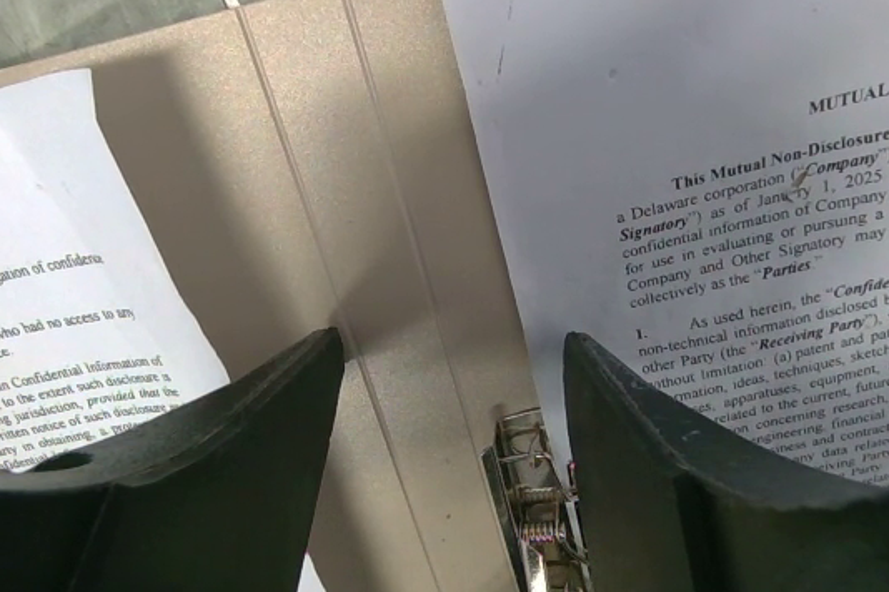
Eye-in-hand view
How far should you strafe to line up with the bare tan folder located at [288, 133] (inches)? 1.3 inches left
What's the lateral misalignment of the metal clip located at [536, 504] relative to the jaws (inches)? 0.9 inches right
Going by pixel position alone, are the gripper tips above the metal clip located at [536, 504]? yes
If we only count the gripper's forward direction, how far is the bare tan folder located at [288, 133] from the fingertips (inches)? roughly 0.9 inches
